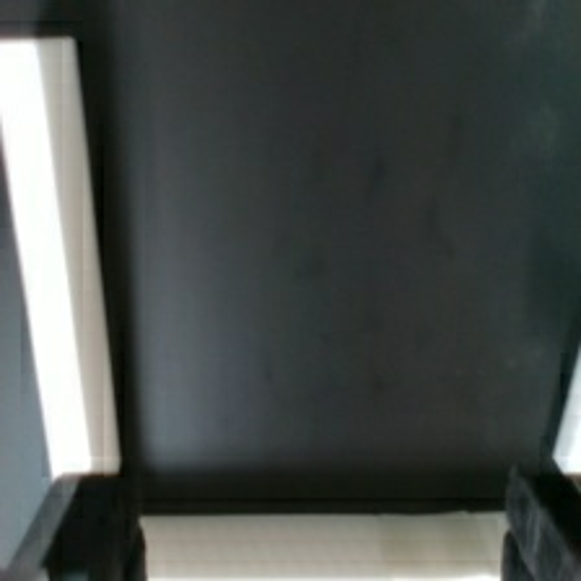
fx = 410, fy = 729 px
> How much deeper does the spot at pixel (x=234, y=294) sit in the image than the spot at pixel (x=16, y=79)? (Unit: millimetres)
49
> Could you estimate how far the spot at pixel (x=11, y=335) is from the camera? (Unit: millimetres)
222
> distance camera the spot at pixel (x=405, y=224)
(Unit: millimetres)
213
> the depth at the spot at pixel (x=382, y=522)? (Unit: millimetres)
241
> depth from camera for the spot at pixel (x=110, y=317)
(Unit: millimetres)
222
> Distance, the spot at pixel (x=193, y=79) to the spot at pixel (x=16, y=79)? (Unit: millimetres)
73
